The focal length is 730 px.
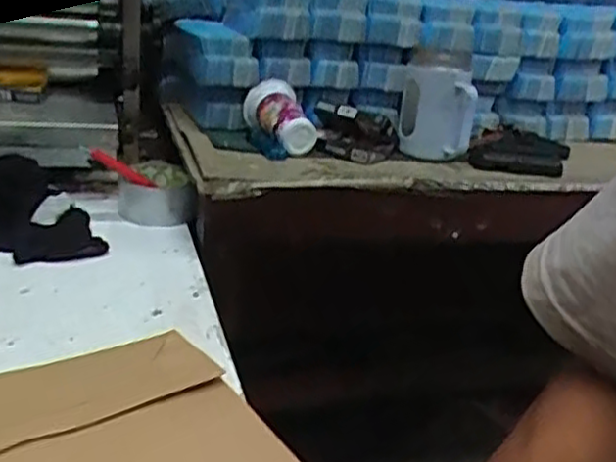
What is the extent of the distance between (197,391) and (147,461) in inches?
2.18

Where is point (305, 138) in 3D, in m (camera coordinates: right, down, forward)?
(-0.003, -0.106, 0.828)

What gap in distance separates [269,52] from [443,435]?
3.353 feet

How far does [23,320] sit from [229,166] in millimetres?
265

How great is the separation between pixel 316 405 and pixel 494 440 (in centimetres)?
54.1

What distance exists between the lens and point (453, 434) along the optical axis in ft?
5.247

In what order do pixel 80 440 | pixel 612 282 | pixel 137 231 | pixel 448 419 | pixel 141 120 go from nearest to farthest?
pixel 612 282
pixel 80 440
pixel 137 231
pixel 141 120
pixel 448 419

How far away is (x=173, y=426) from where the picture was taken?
0.483m

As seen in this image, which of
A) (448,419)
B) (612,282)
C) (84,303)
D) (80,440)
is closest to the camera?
(612,282)

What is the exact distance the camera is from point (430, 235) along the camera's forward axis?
2.786 feet

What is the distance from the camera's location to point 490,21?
0.979 meters

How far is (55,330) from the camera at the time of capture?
0.610 metres

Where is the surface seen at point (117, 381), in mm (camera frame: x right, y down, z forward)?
(-129, 102, 491)

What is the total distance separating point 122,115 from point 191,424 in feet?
1.609

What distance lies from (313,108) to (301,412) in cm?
61.4

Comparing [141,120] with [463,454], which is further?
[463,454]

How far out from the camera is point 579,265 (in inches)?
15.08

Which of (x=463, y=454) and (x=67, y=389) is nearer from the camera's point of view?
(x=67, y=389)

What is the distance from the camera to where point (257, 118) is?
2.863 feet

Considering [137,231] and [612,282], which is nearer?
[612,282]

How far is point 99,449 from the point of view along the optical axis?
1.481ft

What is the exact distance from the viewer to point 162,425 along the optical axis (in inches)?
18.84

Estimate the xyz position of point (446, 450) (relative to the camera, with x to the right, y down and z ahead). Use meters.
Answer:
(0.297, 0.473, 1.564)
